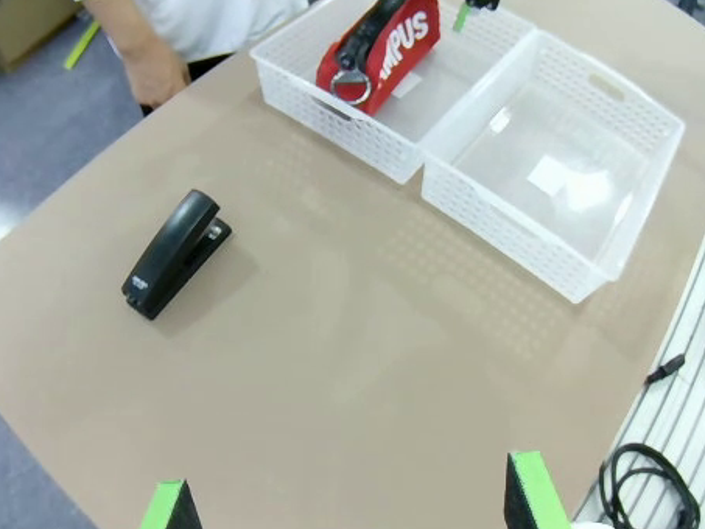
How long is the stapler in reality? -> about 11.9 cm
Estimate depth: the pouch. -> about 54.1 cm
